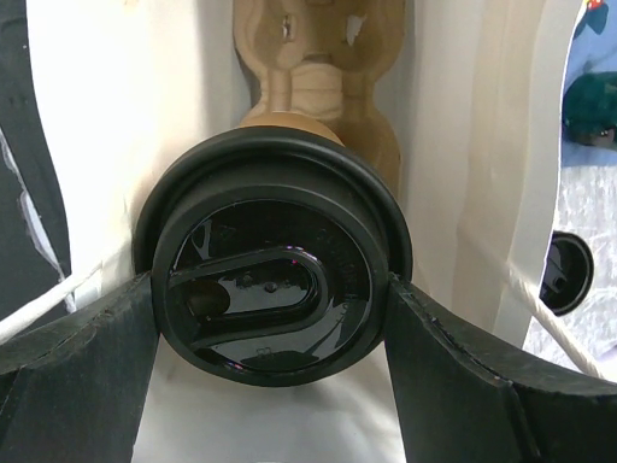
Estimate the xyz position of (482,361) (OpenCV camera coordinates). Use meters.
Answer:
(0.030, 0.022, 0.083)

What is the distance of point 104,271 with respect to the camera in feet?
0.429

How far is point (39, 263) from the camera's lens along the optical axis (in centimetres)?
31.5

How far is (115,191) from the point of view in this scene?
136 mm

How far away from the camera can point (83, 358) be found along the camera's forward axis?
0.302 feet

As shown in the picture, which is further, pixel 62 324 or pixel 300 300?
pixel 300 300

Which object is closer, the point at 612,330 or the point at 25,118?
the point at 25,118

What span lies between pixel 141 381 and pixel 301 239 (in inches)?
2.31

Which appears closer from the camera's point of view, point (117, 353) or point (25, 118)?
point (117, 353)

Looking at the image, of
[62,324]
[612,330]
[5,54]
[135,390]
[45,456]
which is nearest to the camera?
[45,456]

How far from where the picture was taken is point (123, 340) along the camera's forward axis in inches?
4.46

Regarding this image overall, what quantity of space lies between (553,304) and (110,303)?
0.503m

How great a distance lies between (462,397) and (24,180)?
0.306 meters

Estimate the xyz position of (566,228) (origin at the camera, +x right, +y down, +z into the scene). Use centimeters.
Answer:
(34.2, -0.4, 63.8)

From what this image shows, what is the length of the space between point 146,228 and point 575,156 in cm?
59.6

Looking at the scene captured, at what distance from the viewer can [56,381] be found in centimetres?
8.1

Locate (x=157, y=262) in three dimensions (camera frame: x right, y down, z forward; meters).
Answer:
(-0.042, 0.009, 0.131)

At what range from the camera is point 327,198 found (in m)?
0.125

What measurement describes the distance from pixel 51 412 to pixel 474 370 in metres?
0.072

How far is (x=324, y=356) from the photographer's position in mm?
147

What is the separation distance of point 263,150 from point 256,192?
0.58 inches

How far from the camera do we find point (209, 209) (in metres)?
0.126

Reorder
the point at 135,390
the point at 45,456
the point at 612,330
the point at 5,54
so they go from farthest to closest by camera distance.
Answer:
the point at 612,330, the point at 5,54, the point at 135,390, the point at 45,456
